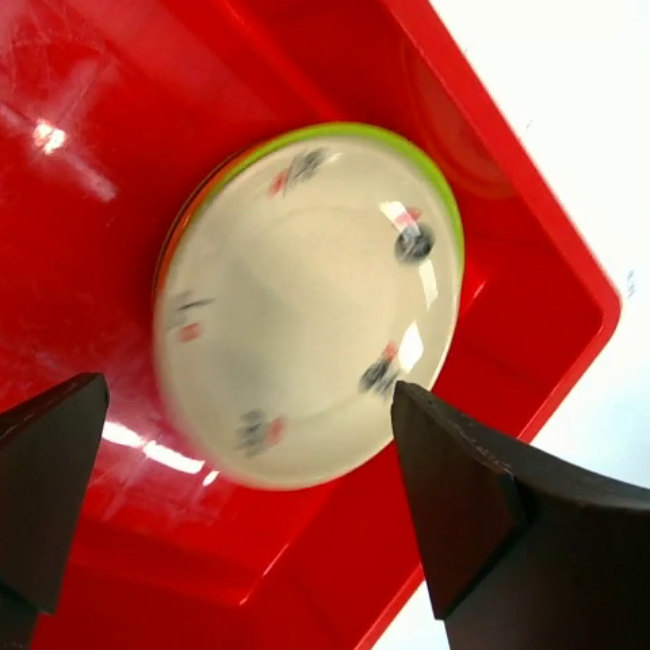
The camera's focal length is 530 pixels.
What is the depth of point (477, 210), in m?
0.25
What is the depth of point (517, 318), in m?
0.30
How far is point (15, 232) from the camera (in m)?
0.20
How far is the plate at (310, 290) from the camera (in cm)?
22.4
